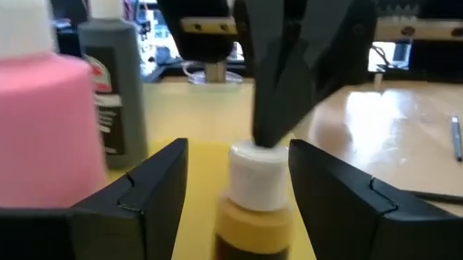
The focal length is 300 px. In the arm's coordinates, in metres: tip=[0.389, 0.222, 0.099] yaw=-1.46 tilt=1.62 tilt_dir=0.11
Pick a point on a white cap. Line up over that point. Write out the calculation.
White cap: at (258, 184)
Spot straight below the gripper: (237, 160)
Gap right in the picture: about 0.007 m
Gap up in the picture: about -0.006 m
Picture right, in the arm's axes = (cos(yaw), sin(yaw)) = (cos(-1.46), sin(-1.46)) = (0.111, -0.994)
Picture up, in the arm's axes = (-sin(yaw), cos(yaw)) = (0.994, 0.111)
Move = gap right * picture right + gap up * picture up = 0.007 * (0.111, -0.994) + (-0.006) * (0.994, 0.111) = (-0.005, -0.008) m
Target = tip + move = (0.389, 0.222) + (-0.005, -0.008) = (0.384, 0.214) m
Distance to move = sqrt((-0.005)^2 + (-0.008)^2) = 0.009 m
Lined up before the move (within 0.02 m)? 0.009 < 0.02, so yes
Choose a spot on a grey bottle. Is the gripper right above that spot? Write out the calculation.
Grey bottle: at (118, 83)
Spot straight below the gripper: (237, 160)
Gap right in the picture: about -0.092 m
Gap up in the picture: about 0.153 m
Picture right, in the arm's axes = (cos(yaw), sin(yaw)) = (cos(-1.46), sin(-1.46)) = (0.111, -0.994)
Picture up, in the arm's axes = (-sin(yaw), cos(yaw)) = (0.994, 0.111)
Move = gap right * picture right + gap up * picture up = -0.092 * (0.111, -0.994) + 0.153 * (0.994, 0.111) = (0.142, 0.108) m
Target = tip + move = (0.389, 0.222) + (0.142, 0.108) = (0.531, 0.330) m
Distance to move = sqrt(0.142^2 + 0.108^2) = 0.178 m
Lined up (within 0.02 m)? 0.178 >= 0.02, so no
